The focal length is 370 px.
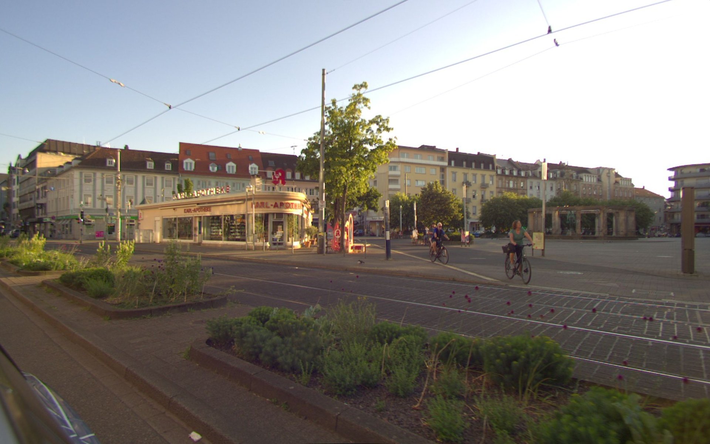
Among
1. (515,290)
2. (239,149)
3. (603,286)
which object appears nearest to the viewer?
(515,290)

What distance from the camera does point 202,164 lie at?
69170mm

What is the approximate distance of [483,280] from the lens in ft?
37.3

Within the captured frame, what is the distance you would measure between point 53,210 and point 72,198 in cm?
1258

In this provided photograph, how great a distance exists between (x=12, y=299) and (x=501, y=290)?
11.3m

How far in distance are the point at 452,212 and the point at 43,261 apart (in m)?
32.5

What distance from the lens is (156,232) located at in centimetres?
3801

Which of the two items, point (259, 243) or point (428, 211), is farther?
point (428, 211)

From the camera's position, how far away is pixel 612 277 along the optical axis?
38.4 ft

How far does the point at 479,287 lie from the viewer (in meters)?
9.66

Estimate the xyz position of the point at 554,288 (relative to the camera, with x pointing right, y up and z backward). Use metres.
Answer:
(5.51, -1.77, -9.93)

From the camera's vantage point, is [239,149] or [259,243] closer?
[259,243]

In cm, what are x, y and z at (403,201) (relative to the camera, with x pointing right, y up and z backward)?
(870, 296, -5979)

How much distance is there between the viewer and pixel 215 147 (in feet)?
243

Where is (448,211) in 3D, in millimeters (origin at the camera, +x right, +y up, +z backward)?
(10116, 945, -37885)

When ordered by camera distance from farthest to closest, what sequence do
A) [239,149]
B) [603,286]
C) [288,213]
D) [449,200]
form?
[239,149] → [449,200] → [288,213] → [603,286]

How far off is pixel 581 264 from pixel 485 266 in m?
4.07

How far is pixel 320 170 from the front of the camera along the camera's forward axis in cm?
2178

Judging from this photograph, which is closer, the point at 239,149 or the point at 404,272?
the point at 404,272

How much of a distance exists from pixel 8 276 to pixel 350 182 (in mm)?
17243

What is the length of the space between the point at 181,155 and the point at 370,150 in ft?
185

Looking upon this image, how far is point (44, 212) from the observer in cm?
7480

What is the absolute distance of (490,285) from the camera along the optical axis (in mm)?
9760
